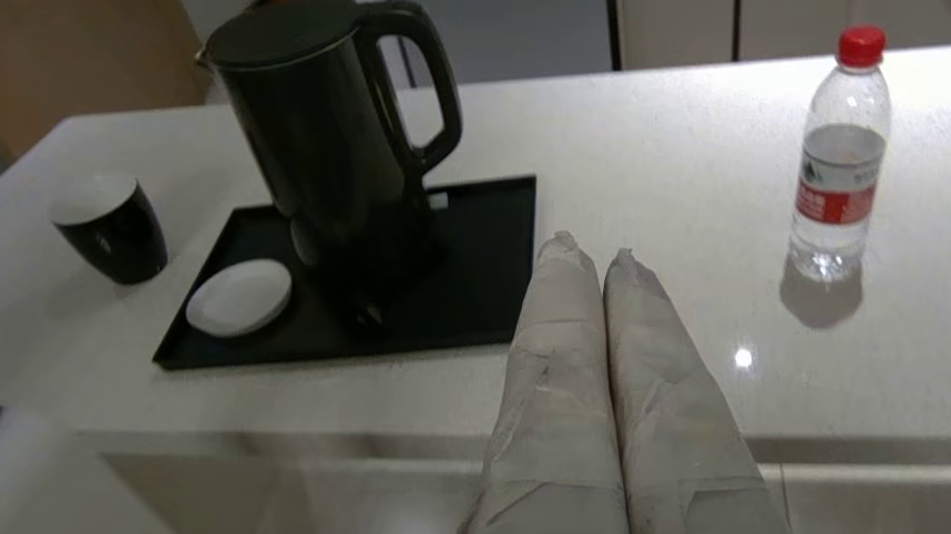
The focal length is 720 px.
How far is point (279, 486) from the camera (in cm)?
161.0
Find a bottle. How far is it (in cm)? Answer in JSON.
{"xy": [848, 120], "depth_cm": 53.8}
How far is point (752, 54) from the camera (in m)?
2.072
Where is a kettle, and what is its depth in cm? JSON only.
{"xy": [292, 57], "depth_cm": 54.7}
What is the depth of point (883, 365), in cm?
56.3
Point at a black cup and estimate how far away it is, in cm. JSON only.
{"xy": [99, 214], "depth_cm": 70.6}
